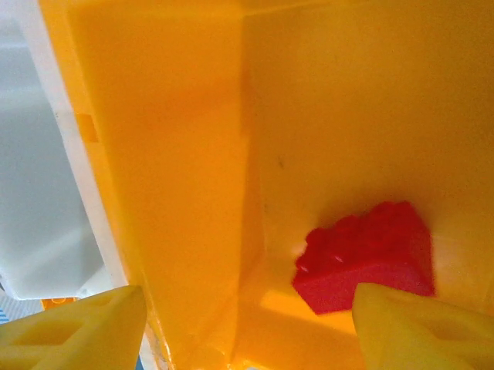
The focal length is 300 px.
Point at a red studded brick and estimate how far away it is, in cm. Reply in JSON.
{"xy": [363, 258], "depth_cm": 10.6}
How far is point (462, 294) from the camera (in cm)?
12.5
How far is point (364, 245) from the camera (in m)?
0.110
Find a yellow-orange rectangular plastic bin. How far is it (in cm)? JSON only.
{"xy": [178, 154], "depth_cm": 9.9}
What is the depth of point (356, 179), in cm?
12.6
